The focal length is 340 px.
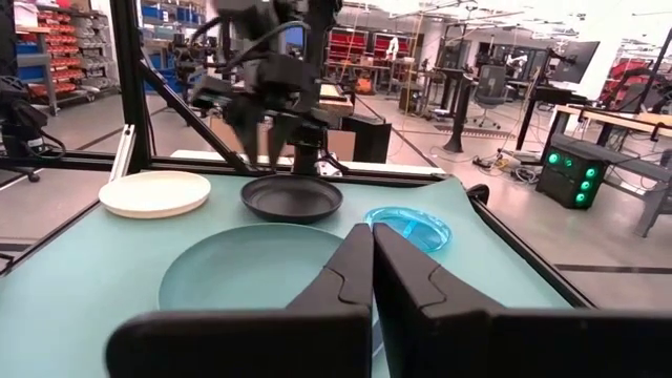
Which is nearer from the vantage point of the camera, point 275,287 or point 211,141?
point 275,287

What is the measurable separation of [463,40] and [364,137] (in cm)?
279.6

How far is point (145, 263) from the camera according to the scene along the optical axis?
0.456 meters

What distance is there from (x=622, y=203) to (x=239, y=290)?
4222mm

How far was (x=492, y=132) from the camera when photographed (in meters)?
4.849

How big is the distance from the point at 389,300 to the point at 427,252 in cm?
49.8

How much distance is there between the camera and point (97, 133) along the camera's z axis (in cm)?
330.2

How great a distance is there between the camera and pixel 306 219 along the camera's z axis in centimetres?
59.1

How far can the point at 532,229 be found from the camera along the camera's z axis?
8.720 ft

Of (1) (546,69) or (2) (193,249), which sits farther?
(1) (546,69)

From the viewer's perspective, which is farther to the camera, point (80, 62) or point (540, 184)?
point (80, 62)

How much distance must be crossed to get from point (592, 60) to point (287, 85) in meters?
4.204

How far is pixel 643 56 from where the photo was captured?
11.398 feet

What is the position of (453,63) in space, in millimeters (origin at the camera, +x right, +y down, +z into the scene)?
(1616, -1689, 4606)

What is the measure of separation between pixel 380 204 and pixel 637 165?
10.959ft

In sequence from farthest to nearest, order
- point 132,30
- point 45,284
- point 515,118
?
point 515,118 → point 132,30 → point 45,284

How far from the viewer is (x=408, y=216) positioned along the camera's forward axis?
0.657 metres

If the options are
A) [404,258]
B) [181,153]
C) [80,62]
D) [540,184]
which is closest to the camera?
[404,258]

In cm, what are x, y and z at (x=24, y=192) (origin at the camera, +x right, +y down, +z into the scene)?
(-208.1, 3.4, 226.4)

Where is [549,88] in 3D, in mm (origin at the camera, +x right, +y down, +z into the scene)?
(2262, -1039, 3540)

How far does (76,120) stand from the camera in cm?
369.3

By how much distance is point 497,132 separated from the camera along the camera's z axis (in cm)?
484.1

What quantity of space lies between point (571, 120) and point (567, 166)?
0.808 m
